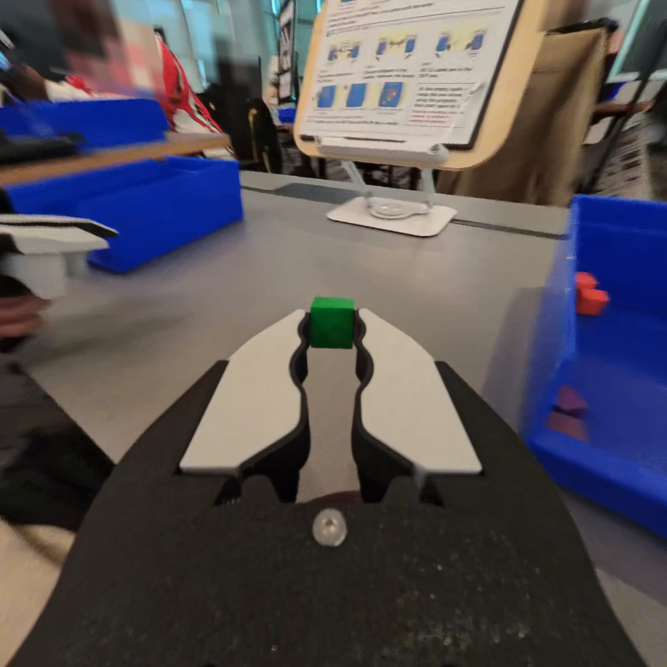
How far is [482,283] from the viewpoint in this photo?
36.4 centimetres

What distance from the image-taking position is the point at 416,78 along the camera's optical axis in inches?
15.31

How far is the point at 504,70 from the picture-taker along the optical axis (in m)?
0.344

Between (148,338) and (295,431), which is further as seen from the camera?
(148,338)

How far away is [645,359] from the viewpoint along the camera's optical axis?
0.833 feet

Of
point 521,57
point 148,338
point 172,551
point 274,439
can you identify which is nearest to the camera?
point 172,551

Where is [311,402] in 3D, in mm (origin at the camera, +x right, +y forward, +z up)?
(-19, 233, -57)

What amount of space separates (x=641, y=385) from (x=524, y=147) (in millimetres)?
1675

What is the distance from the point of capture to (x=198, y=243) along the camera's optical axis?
49.1cm

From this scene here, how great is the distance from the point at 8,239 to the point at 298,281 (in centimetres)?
26.1

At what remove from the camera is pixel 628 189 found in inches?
65.16

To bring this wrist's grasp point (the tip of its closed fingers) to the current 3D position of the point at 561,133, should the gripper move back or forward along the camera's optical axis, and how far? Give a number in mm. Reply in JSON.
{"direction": "forward", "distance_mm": 1134}

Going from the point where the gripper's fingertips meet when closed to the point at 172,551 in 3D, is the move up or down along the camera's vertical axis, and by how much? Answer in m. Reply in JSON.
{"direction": "down", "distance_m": 0.045}

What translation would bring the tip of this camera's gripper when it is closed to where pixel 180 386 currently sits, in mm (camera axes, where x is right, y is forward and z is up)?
(-136, 106, -56)

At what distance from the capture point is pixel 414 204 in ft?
1.952

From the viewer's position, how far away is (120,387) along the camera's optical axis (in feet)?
0.821

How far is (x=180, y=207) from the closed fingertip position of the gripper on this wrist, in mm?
442

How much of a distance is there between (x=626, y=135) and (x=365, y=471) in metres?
2.539

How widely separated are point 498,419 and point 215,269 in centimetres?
42.2

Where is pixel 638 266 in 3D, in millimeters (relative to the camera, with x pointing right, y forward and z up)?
(321, 295, 71)

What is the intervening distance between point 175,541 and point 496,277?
423mm

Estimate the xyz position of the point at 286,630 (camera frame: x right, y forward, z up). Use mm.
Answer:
(-7, 39, -41)

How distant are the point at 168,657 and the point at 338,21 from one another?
661mm

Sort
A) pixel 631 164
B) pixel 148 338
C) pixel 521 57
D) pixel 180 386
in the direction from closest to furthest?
pixel 180 386 → pixel 148 338 → pixel 521 57 → pixel 631 164

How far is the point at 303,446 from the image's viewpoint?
0.241 ft

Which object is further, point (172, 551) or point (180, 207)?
point (180, 207)

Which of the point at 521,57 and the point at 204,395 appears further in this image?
the point at 521,57
